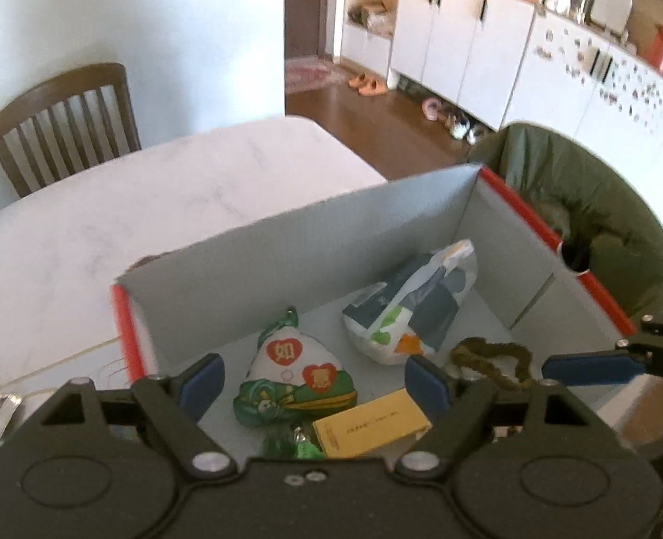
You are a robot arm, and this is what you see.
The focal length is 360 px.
Operator: Not the pixel distance, the real one: how far is the wooden chair @ (63,120) from the green-and-white plush pouch @ (294,376)?
1) 189.5cm 2) 96.5cm 3) 372.3cm
Robot: 2
Operator: In three-dimensional space, how far apart are the white table @ (135,191) and the printed white packet @ (415,305)?
1) 33.2cm 2) 8.8cm 3) 17.1cm 4) 64.6cm
Robot: 1
Operator: Quick one: how much further out is the green jacket @ (600,210) than the white table @ (135,191)?
1) 7.6cm 2) 15.3cm
Robot: 1
Operator: How far back from the printed white packet @ (415,305) is the wooden chair @ (63,120) along the optical axis?
1) 97.4cm 2) 45.7cm
Robot: 2
Operator: Can you measure the green jacket @ (600,210) to the yellow carton @ (370,424)?
1) 26.5cm 2) 50.9cm 3) 13.8cm 4) 7.2cm
Robot: 2
Operator: Estimate depth: the point at (477,538).
1) 1.6cm 2) 2.5cm 3) 1.0cm 4) 3.8cm
Robot: 4
Operator: Between the point at (365,24) and the green-and-white plush pouch @ (294,376), which is nearer the lens?
1) the green-and-white plush pouch @ (294,376) 2) the point at (365,24)
Robot: 1
